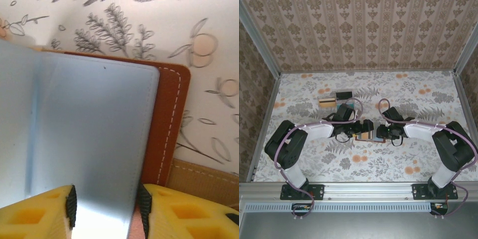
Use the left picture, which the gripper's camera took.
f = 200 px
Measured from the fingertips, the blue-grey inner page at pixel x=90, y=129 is 3.2 cm away.
